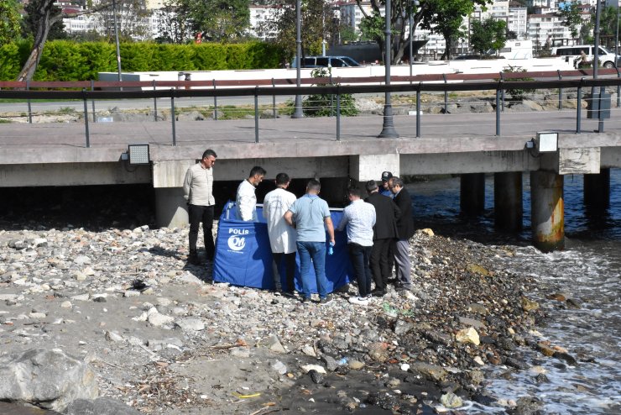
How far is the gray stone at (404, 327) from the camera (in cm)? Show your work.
Opposite edges: (394, 326), (412, 326)
Physical size: about 23.2 cm
Size in pixels = 412 - 394 = 18 px
Focal length: about 890 px
Distance = focal length * physical size / size in pixels = 890 * 23.2 / 18 = 1147.1 cm
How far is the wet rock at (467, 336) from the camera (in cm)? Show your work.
Opposite edges: (455, 336), (479, 336)
Physical size: about 30.9 cm
Size in pixels = 479 - 455 = 24 px
Distance = focal length * physical size / size in pixels = 890 * 30.9 / 24 = 1145.9 cm
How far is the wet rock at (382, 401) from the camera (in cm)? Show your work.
Opposite edges: (367, 396), (399, 407)
Physical size: about 34.3 cm
Size in pixels = sqrt((399 - 367)^2 + (407 - 396)^2) = 34 px
Distance = focal length * physical size / size in pixels = 890 * 34.3 / 34 = 897.9 cm
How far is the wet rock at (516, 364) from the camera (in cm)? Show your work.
Opposite edges: (504, 359), (528, 368)
Physical size: about 29.5 cm
Size in pixels = sqrt((528 - 504)^2 + (368 - 359)^2) = 26 px
Distance = focal length * physical size / size in pixels = 890 * 29.5 / 26 = 1009.8 cm
